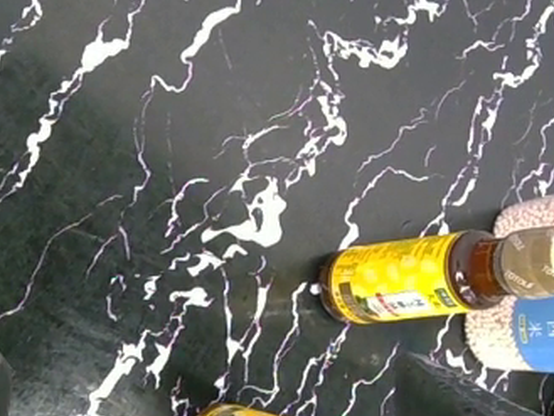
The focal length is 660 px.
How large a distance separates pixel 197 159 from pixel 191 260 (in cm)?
5.6

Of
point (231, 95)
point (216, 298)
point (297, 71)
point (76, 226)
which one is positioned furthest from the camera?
point (297, 71)

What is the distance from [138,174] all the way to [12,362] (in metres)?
0.115

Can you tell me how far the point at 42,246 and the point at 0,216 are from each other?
0.079 ft

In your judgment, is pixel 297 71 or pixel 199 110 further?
pixel 297 71

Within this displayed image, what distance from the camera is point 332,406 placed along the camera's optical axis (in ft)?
1.230

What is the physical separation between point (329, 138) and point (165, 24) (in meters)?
0.117

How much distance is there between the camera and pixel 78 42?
339 mm

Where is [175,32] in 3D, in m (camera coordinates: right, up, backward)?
(-0.056, 0.095, -0.369)

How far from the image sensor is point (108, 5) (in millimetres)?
351

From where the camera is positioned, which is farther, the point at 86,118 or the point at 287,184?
the point at 287,184

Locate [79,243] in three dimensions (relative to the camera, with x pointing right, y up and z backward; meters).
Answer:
(-0.098, -0.017, -0.319)

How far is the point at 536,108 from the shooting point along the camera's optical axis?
50.7 cm

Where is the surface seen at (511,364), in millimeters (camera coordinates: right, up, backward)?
(146, -99, -418)

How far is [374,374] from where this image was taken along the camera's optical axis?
0.393m

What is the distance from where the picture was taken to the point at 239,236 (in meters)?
0.365

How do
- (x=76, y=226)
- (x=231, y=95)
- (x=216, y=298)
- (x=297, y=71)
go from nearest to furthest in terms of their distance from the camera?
(x=76, y=226) → (x=216, y=298) → (x=231, y=95) → (x=297, y=71)

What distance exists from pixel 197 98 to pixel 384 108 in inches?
5.12

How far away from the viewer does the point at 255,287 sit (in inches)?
14.32

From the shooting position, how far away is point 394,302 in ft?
1.090

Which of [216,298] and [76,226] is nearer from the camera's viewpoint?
[76,226]

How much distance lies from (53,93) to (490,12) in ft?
1.066

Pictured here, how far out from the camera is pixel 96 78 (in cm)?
34.0
